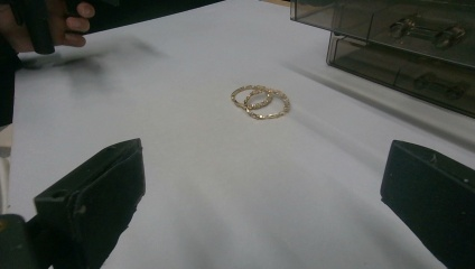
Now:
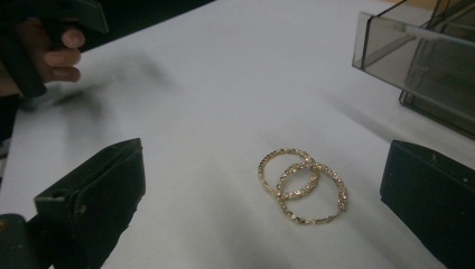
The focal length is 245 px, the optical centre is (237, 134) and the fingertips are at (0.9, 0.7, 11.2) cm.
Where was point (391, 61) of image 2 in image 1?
[317, 16]
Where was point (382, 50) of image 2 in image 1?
[309, 12]
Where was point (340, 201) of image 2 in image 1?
[284, 107]
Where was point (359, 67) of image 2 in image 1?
[293, 19]
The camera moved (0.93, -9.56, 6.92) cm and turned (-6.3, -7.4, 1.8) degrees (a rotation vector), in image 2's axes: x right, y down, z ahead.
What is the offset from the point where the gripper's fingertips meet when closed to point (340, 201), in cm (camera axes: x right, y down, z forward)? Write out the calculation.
Same point in image 1: (284, 107)
Lens distortion: small
With the camera's turn undone = (284, 107) rotated by (6.3, 7.4, -1.8) degrees = (318, 76)
Shift in y = 76 - 201 = -125 px
Pixels from centre = 76 - 134 = -58 px
Depth = (focal length · move down - pixels from centre · move ahead) / shift = (245 · (-9.56) - (-58) · 6.92) / (-125) = (-2342.2 - (-401.36)) / (-125) = -1940.84 / (-125) = 15.5 cm
Right of the camera = (x - centre x) · depth / focal length = (340 - 237) · 15.5 / 245 = 6.5 cm
Down from the camera = (y - centre y) · depth / focal length = (201 - 134) · 15.5 / 245 = 4.2 cm
Offset = (right, down, depth) - fingertips = (6.5, 4.2, 15.5) - (0.9, 0.7, 11.2) = (5.6, 3.5, 4.3) cm
Would the fingertips close on that exact spot? no
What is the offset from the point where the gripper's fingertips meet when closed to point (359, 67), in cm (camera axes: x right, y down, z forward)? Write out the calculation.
Same point in image 1: (293, 19)
Lens distortion: small
With the camera's turn undone = (293, 19) rotated by (6.3, 7.4, -1.8) degrees = (328, -24)
Shift in y = -24 - 67 = -91 px
Pixels from centre = -24 - 134 = -158 px
Depth = (focal length · move down - pixels from centre · move ahead) / shift = (245 · (-9.56) - (-158) · 6.92) / (-91) = (-2342.2 - (-1093.36)) / (-91) = -1248.84 / (-91) = 13.7 cm
Right of the camera = (x - centre x) · depth / focal length = (359 - 237) · 13.7 / 245 = 6.8 cm
Down from the camera = (y - centre y) · depth / focal length = (67 - 134) · 13.7 / 245 = -3.7 cm
Offset = (right, down, depth) - fingertips = (6.8, -3.7, 13.7) - (0.9, 0.7, 11.2) = (5.9, -4.4, 2.5) cm
Would the fingertips close on that exact spot? no
